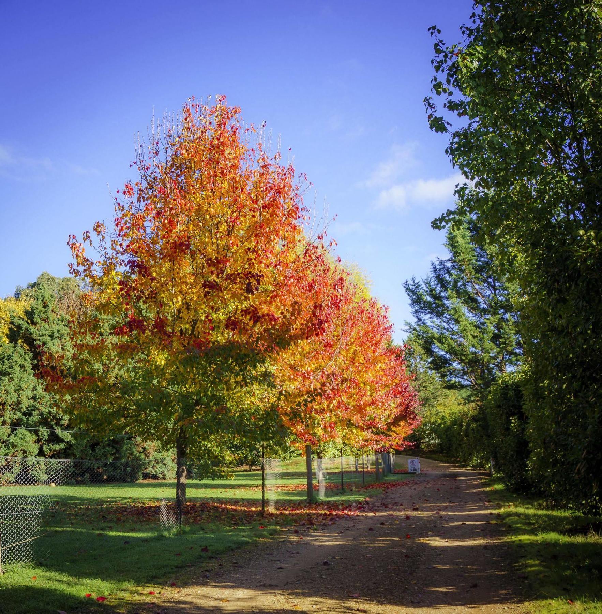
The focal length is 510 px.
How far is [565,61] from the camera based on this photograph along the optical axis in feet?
23.9

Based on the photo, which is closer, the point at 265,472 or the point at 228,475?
the point at 228,475

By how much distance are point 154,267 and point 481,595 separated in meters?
8.27

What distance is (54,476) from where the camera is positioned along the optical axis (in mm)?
25672

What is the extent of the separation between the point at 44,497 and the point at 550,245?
730 inches

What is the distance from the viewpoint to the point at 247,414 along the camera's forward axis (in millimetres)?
11383

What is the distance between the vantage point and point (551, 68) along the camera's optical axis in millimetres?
7539

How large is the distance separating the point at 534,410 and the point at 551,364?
5.99 metres

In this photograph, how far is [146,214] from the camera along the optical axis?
11.2m

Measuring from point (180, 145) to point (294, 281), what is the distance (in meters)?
4.11

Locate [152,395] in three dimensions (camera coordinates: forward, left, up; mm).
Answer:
(10539, 3083, -1833)

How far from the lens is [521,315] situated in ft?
43.5

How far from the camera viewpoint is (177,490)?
1258 centimetres

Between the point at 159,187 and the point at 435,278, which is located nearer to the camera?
the point at 159,187

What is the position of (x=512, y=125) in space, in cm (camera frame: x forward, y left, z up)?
(738, -307, 263)

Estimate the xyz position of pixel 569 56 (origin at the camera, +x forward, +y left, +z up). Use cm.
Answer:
(741, -391, 364)

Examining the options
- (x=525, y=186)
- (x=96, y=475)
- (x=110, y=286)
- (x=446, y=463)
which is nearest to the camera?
(x=525, y=186)

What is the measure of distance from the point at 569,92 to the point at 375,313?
13.0 metres

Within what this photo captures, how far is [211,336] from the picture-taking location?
1120 centimetres

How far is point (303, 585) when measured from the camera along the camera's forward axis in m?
7.71

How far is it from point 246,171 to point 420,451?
5555 cm

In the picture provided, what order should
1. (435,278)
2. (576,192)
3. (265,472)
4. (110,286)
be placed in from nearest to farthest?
(576,192) → (110,286) → (265,472) → (435,278)

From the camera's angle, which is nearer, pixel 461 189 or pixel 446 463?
pixel 461 189
